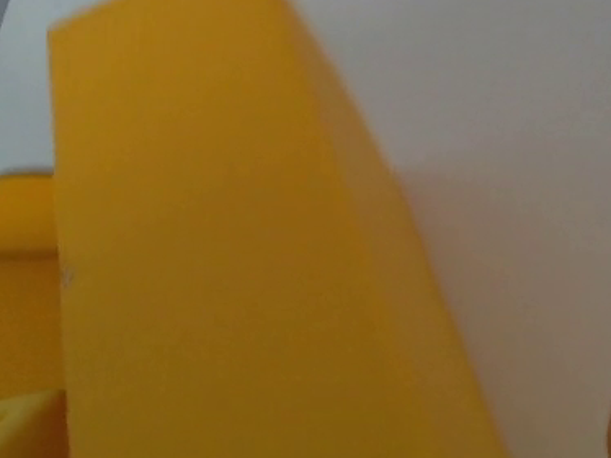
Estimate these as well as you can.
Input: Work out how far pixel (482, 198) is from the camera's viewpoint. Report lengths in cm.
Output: The camera is 17 centimeters from pixel (482, 198).
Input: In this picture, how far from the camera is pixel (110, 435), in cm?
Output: It's roughly 9 centimeters from the lens.
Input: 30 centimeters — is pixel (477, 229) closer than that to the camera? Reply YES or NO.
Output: YES
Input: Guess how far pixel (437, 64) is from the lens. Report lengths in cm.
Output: Around 19 centimeters.
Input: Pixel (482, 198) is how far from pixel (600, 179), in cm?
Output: I get 3 centimeters.
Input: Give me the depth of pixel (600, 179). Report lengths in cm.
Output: Somewhere near 15 centimeters.
